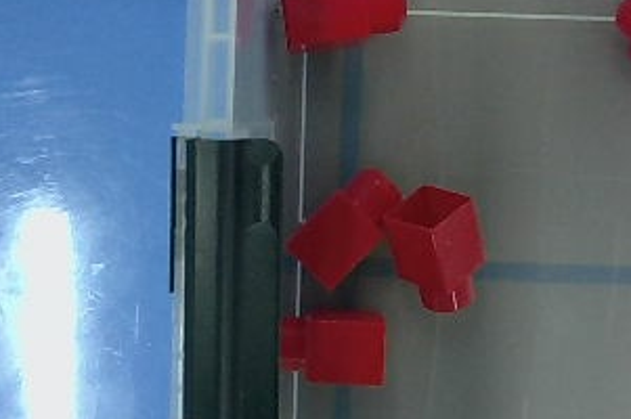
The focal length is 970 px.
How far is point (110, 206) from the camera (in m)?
0.491
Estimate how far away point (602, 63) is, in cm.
48.8
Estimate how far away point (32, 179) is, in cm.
49.0
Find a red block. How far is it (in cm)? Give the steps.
Location: (336, 346)
Endpoints: (332, 311), (332, 384)
Apparent span = 384 - 311 = 73 px
Physical span ≈ 3.4 cm
Depth = focal length × physical span / apparent span = 970 × 3.4 / 73 = 45.2 cm
